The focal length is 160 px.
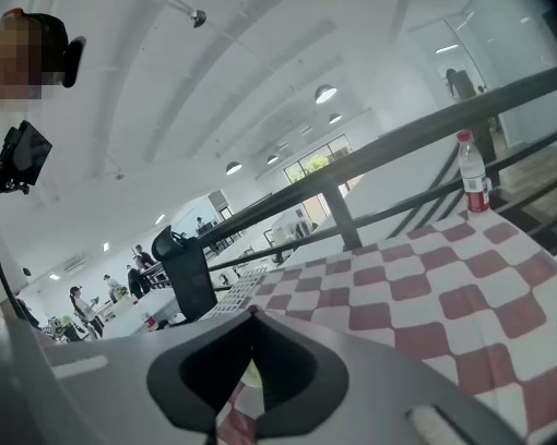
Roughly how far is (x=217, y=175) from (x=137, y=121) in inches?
124.61

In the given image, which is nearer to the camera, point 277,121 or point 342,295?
point 342,295

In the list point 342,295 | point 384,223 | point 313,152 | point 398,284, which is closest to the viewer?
point 398,284

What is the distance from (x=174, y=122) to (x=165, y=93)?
880 mm

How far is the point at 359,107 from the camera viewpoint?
4968mm

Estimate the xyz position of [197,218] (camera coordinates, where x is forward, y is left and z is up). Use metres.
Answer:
(4.926, 2.612, 0.150)

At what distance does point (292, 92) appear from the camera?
4274 mm

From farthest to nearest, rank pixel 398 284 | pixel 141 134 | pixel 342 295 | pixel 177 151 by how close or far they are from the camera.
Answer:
pixel 177 151 > pixel 141 134 > pixel 342 295 > pixel 398 284

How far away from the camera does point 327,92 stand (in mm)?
3158

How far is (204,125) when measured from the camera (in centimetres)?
389.9

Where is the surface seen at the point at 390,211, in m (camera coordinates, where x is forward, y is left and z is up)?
(0.554, -0.405, 0.045)

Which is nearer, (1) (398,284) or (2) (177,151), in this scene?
(1) (398,284)

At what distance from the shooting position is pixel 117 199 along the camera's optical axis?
3.17 meters

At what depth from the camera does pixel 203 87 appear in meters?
2.79

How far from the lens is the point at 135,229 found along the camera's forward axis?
364.7 centimetres

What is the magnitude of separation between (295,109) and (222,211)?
166.35 inches

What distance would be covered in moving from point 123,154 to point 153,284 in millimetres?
3186

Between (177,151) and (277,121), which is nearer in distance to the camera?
(177,151)

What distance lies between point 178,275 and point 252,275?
556mm

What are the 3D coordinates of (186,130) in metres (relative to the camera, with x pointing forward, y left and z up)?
(3.630, 2.325, 2.469)

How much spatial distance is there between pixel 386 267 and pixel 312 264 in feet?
0.90

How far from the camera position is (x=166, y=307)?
962mm

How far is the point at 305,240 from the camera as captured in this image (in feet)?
2.34
